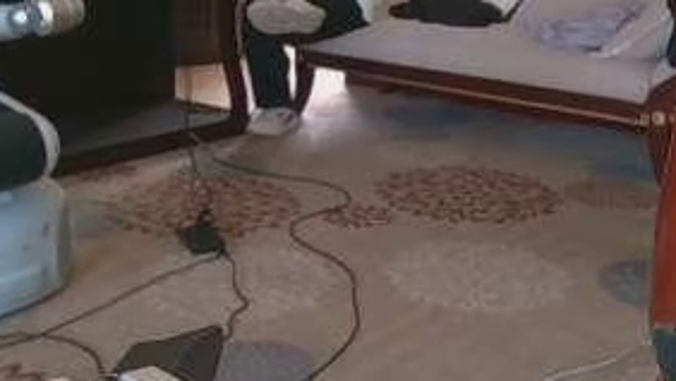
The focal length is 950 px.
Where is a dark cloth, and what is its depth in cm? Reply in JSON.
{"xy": [430, 5], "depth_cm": 404.8}
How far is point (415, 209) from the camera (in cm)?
277.1
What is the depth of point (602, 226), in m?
2.696
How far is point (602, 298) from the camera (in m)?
2.199
